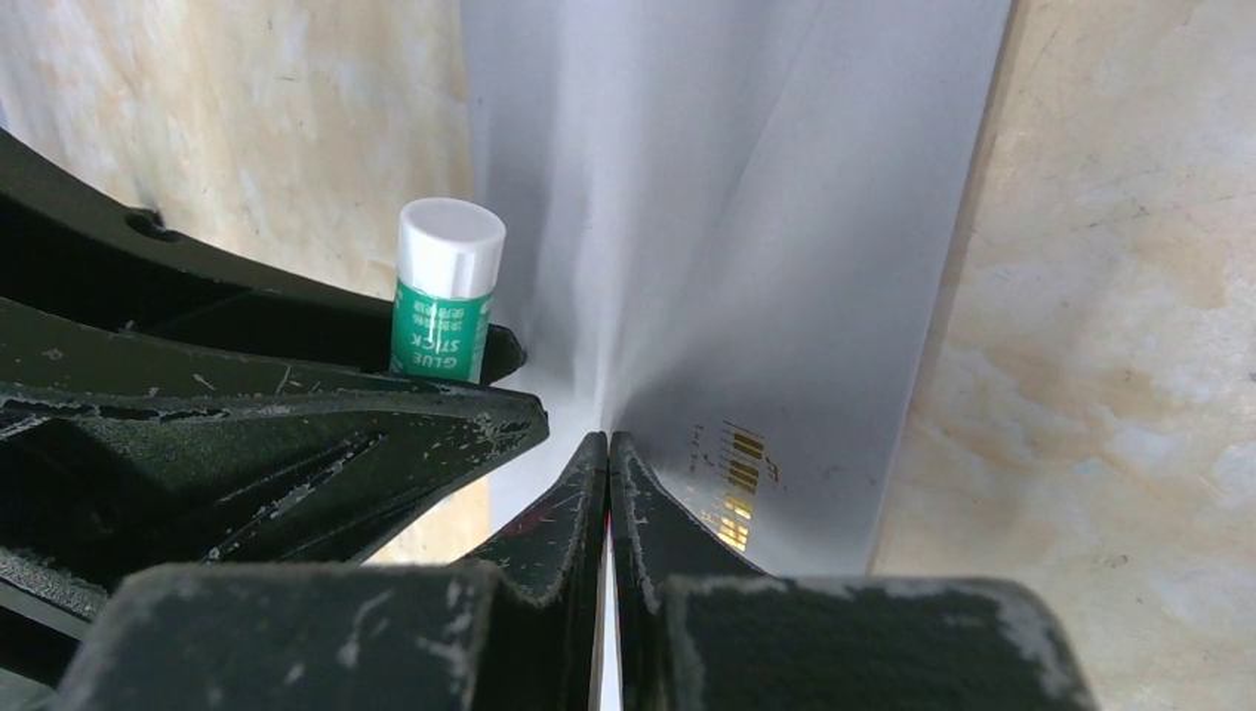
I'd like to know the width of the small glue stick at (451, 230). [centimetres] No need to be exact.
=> 2 centimetres
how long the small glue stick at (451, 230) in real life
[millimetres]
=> Looks like 35 millimetres.
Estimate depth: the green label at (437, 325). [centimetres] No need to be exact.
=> 12 centimetres from the camera.
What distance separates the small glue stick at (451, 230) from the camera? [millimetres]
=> Estimated at 117 millimetres.
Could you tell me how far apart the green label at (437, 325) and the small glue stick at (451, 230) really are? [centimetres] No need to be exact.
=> Roughly 2 centimetres.
